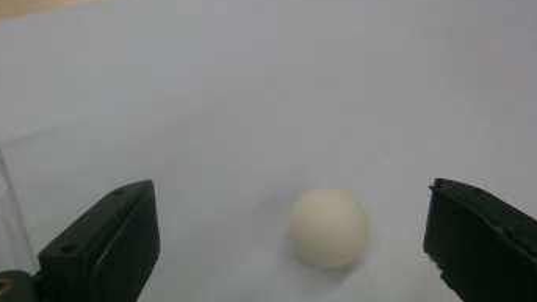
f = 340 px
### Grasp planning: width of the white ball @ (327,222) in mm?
38 millimeters.

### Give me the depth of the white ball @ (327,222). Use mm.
157 millimeters.

